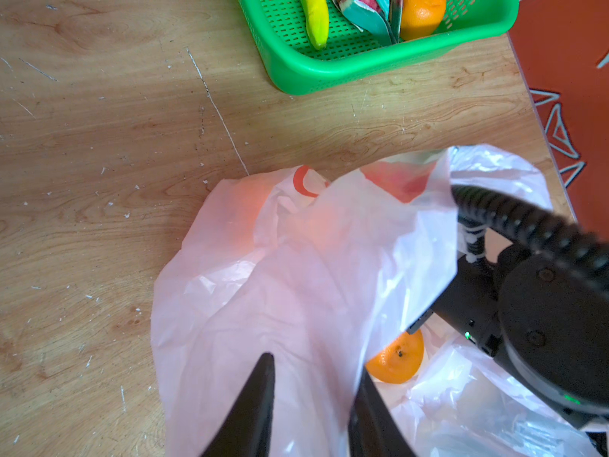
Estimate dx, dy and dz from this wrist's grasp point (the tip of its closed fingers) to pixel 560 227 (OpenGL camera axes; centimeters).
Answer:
(7.4, 4.8, 2.3)

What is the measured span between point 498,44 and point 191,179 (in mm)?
583

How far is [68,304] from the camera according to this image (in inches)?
9.03

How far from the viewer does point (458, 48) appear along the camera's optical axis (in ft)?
1.409

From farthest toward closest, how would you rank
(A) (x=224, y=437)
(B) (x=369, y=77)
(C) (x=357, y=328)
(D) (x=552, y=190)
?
(D) (x=552, y=190) → (B) (x=369, y=77) → (C) (x=357, y=328) → (A) (x=224, y=437)

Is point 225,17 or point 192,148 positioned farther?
point 225,17

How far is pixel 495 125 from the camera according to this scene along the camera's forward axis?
0.436 m

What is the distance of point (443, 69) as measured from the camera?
0.412m

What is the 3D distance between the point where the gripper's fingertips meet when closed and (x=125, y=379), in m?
0.231

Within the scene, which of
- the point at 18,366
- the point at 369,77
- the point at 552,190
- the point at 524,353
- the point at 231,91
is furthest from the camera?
the point at 552,190

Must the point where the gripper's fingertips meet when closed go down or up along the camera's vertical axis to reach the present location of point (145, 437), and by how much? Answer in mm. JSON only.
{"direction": "down", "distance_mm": 130}

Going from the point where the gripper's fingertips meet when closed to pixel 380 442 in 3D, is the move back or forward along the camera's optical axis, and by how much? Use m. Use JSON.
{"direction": "back", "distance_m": 0.037}

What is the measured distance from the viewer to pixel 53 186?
0.235 m

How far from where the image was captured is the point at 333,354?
8.9 centimetres

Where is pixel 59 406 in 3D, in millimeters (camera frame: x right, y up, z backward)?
(-208, -142, -221)

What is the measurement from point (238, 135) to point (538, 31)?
0.629 meters

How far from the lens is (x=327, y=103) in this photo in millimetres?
336

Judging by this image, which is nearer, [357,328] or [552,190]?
[357,328]

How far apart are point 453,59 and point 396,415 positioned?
0.495 metres

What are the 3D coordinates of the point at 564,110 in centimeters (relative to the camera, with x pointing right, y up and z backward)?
(51.9, 22.0, -50.2)

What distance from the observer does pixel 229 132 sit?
0.291 m

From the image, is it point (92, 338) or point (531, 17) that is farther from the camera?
point (531, 17)

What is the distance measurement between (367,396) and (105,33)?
37.6 cm

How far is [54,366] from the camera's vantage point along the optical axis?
8.74 inches

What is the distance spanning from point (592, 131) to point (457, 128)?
31.1cm

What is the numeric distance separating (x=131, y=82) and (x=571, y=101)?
2.429 feet

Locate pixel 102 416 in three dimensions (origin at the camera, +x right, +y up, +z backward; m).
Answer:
(-0.178, -0.155, -0.229)
